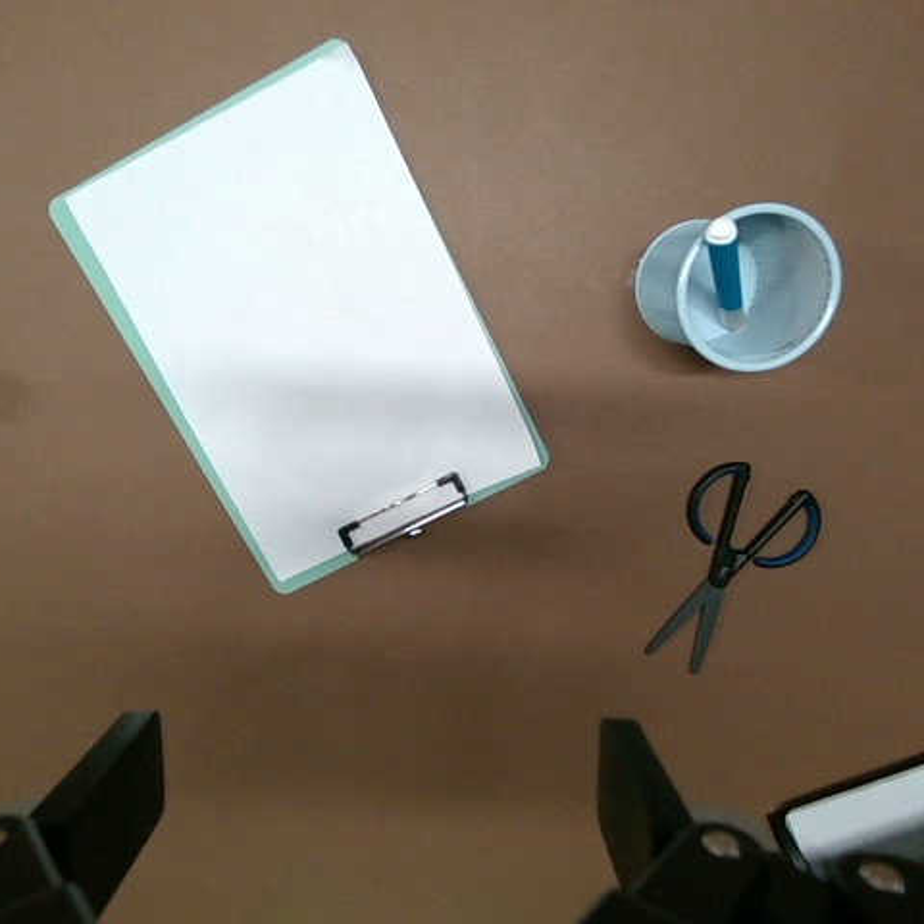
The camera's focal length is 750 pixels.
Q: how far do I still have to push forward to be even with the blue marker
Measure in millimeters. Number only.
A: 230
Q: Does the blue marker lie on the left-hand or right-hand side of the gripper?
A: right
